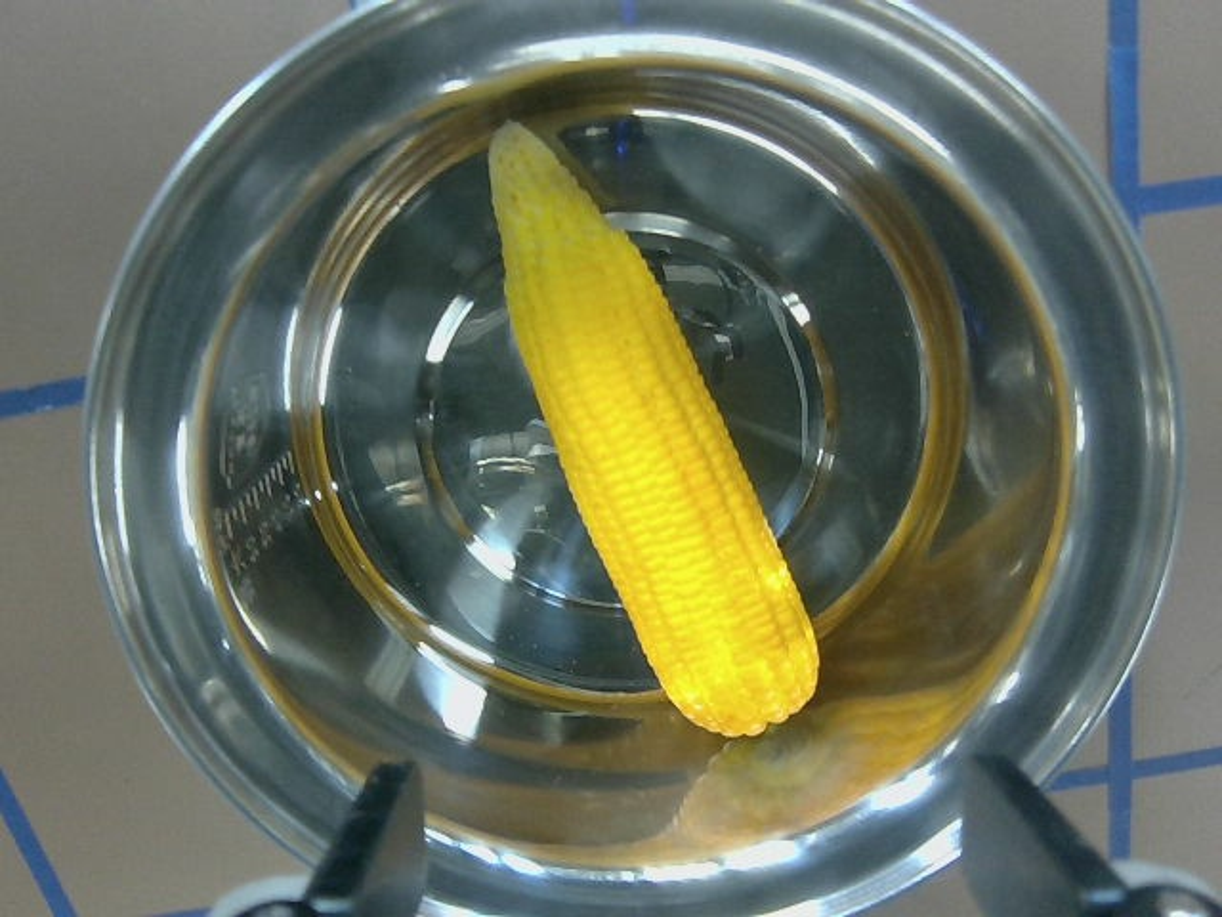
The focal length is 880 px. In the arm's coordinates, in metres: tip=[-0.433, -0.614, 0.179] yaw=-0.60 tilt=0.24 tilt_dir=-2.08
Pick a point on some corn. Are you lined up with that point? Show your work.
Corn: at (663, 495)
Going straight down, the gripper lands at: (654, 572)
Error right in the picture ≈ 0.003 m
Error up in the picture ≈ 0.021 m
Picture right, in the arm's axes = (cos(yaw), sin(yaw)) = (cos(-0.60), sin(-0.60)) = (0.825, -0.565)
Picture up, in the arm's axes = (-sin(yaw), cos(yaw)) = (0.565, 0.825)
Move = error right × picture right + error up × picture up = 0.003 × (0.825, -0.565) + 0.021 × (0.565, 0.825) = (0.014, 0.016) m
New position = tip + move = (-0.433, -0.614) + (0.014, 0.016) = (-0.419, -0.598) m
Length of the move = √(0.014² + 0.016²) = 0.021 m
Lined up (within 0.02 m)? 0.021 ≥ 0.02, so no
